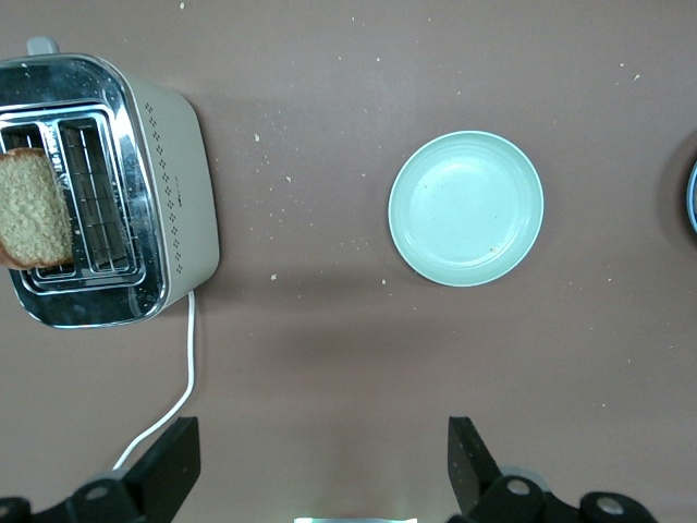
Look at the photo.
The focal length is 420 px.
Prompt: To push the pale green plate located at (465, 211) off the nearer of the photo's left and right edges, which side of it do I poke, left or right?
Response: Left.

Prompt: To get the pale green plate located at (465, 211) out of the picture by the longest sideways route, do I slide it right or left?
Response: Left.

